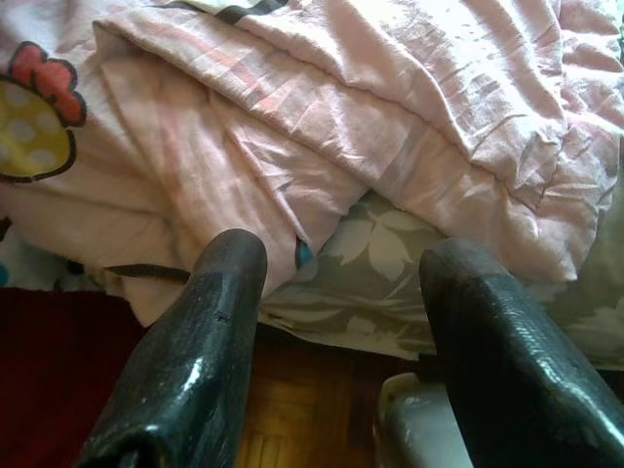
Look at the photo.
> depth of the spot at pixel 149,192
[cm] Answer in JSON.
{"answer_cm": 25.3}
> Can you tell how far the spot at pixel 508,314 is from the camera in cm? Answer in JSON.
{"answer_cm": 6.4}
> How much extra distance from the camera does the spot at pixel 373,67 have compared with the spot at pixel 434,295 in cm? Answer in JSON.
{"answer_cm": 15.9}
